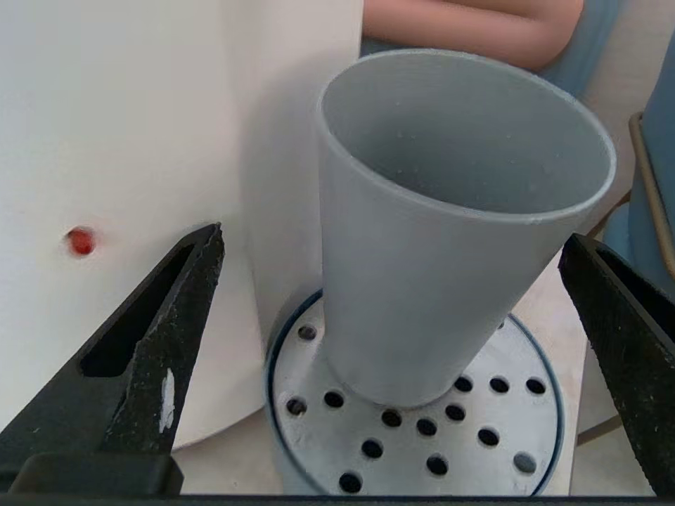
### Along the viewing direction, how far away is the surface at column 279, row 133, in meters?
Around 0.14 meters.

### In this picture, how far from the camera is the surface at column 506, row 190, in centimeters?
16 centimeters.

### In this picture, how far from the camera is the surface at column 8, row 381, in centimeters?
16 centimeters from the camera.

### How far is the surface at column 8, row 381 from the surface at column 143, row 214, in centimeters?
The distance is about 9 centimeters.

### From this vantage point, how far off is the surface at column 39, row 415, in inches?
I'd say 3 inches.

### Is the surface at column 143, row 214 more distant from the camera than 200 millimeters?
No

